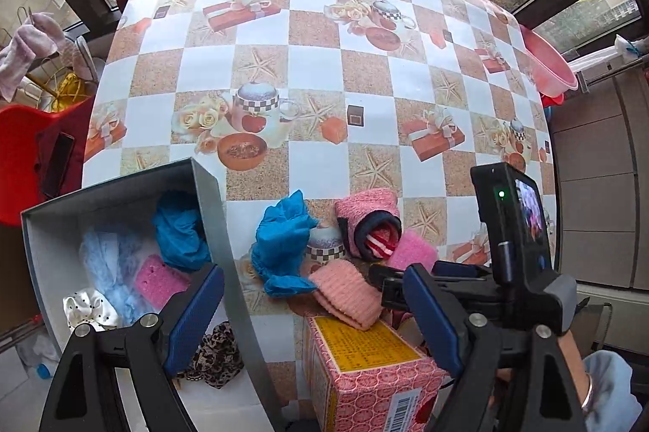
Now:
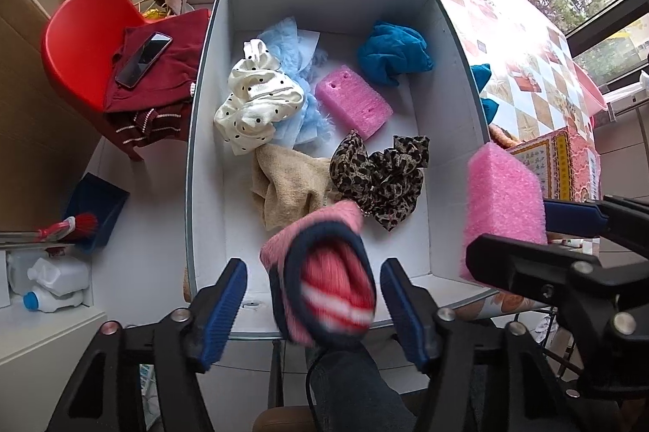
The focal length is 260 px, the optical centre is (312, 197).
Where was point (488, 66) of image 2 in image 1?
[304, 225]
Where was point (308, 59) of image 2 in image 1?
[115, 270]
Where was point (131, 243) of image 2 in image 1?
hidden
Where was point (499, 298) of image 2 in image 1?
hidden
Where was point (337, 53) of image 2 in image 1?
[148, 230]
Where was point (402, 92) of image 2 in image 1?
hidden
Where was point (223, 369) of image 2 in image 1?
hidden
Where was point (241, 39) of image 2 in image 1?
[80, 226]
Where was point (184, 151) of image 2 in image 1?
hidden
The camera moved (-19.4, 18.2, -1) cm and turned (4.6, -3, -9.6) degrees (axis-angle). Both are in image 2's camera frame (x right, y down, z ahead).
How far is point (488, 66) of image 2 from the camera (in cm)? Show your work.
Same point in image 1: (304, 225)
Lens distortion: too large to triangulate
Estimated depth ≈ 21.0 cm
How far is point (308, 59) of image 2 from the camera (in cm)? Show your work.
Same point in image 1: (115, 270)
Lens distortion: too large to triangulate
Estimated depth ≈ 21.2 cm
